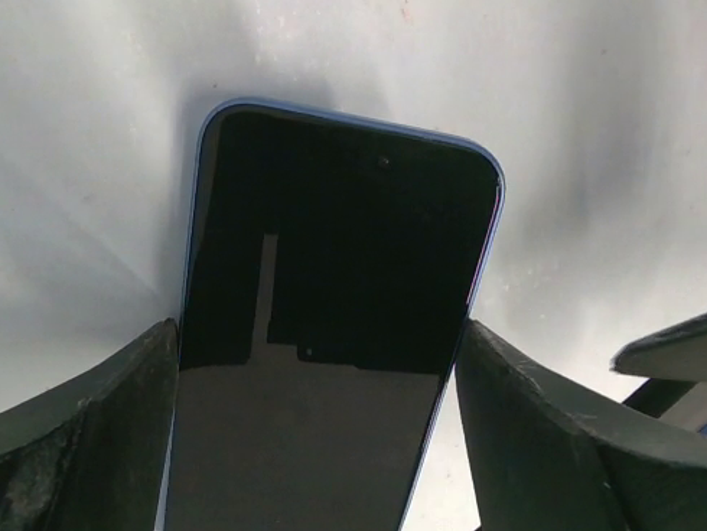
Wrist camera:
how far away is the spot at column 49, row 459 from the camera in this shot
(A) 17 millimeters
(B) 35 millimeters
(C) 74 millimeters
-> (C) 74 millimeters
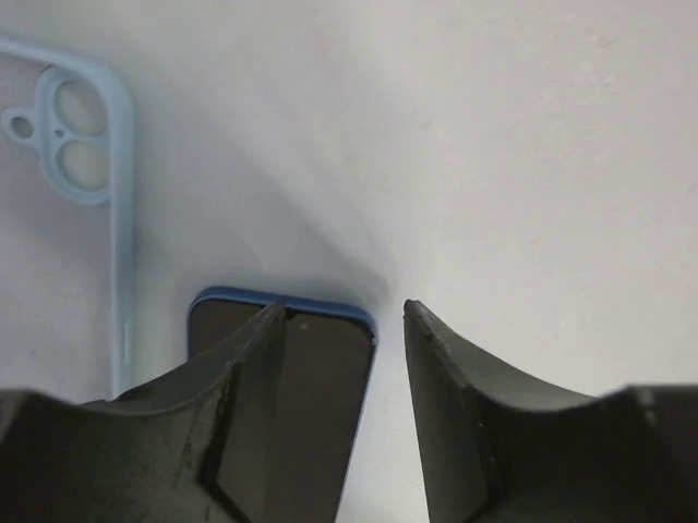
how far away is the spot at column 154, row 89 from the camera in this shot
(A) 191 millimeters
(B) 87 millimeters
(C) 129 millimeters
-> (C) 129 millimeters
